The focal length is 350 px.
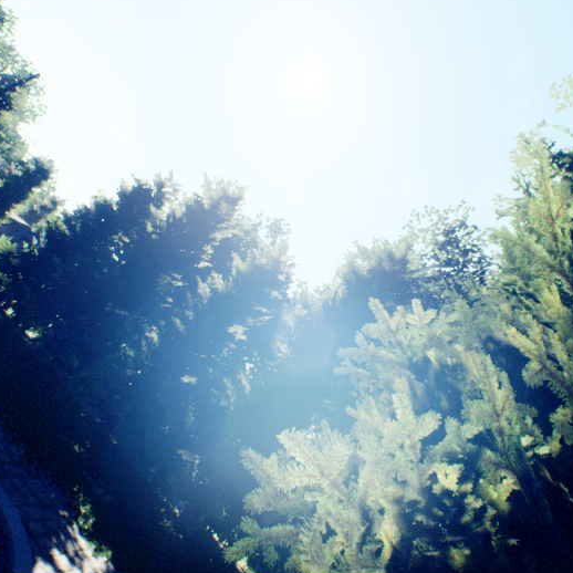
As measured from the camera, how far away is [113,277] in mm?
18541

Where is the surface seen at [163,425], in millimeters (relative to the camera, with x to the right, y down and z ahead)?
(-5008, 5668, 14796)

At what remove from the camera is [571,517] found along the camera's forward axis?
13.7 feet

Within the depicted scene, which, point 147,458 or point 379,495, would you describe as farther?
point 147,458

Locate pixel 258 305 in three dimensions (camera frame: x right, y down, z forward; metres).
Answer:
(-1.37, 0.95, 17.74)

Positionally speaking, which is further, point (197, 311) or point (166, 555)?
point (197, 311)

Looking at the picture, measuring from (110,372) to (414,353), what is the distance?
13514 millimetres

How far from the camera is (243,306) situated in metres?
17.0

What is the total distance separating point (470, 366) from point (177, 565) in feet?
32.2

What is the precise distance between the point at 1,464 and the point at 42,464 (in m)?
1.35

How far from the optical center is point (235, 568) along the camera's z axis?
1383 cm

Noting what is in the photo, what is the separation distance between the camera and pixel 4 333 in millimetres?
16744

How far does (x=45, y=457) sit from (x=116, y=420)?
5.99 m

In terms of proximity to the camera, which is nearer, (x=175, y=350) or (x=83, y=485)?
(x=83, y=485)

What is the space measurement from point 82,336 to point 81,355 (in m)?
0.91

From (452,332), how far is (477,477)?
83.3 inches

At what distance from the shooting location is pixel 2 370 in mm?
12167

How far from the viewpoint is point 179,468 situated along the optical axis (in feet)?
53.0

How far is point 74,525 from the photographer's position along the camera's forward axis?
25.1 ft

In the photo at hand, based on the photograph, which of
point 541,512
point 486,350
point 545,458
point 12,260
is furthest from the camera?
point 12,260

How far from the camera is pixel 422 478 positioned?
3.45 meters

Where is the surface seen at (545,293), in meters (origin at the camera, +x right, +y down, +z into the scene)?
(2.99, 0.08, 3.92)

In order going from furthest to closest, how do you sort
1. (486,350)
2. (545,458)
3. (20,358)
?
1. (20,358)
2. (486,350)
3. (545,458)
